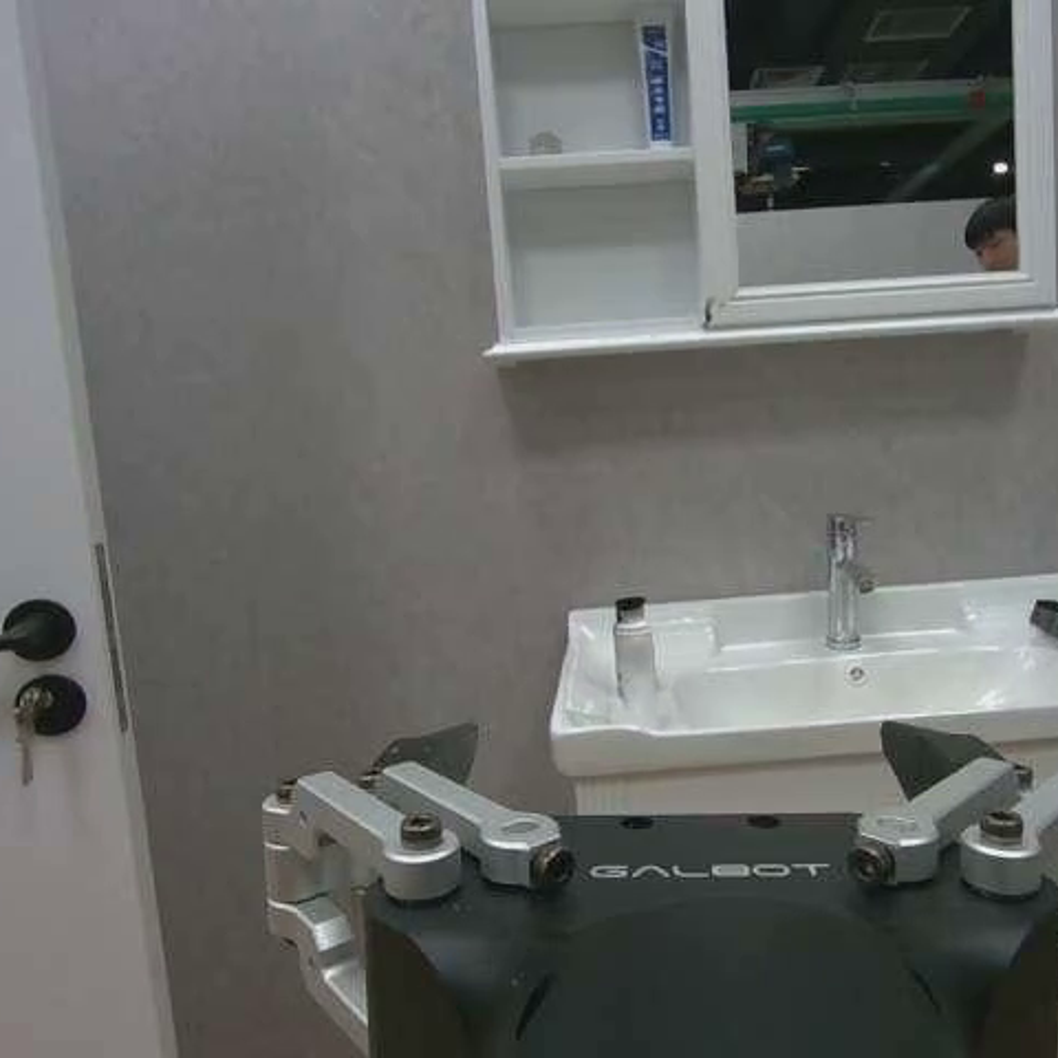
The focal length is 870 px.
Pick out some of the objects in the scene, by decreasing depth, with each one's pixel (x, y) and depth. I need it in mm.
- silver faucet: [849, 576]; 1221 mm
- clear bottle: [633, 640]; 922 mm
- silver key: [29, 704]; 707 mm

